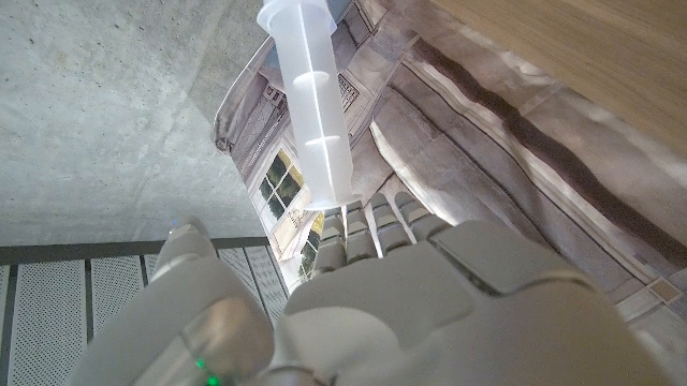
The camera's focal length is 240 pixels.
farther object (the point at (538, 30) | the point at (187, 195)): The point at (187, 195).
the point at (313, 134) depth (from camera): 167 mm.
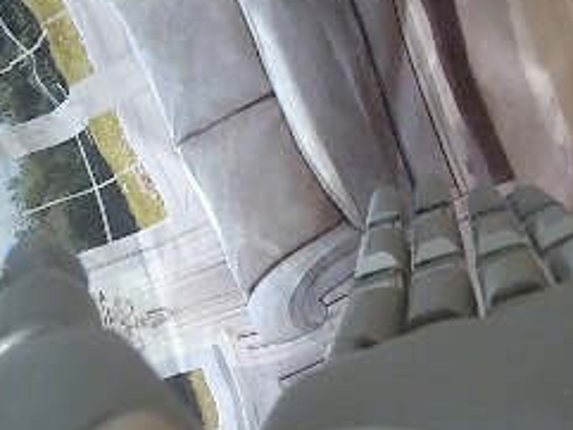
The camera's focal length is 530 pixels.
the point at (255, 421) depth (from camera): 711 mm.
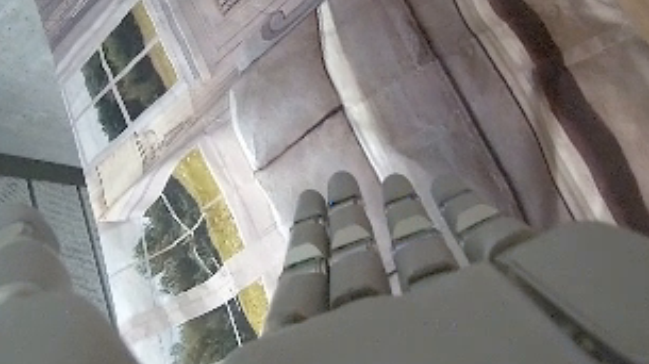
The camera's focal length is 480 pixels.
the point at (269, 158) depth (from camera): 613 mm.
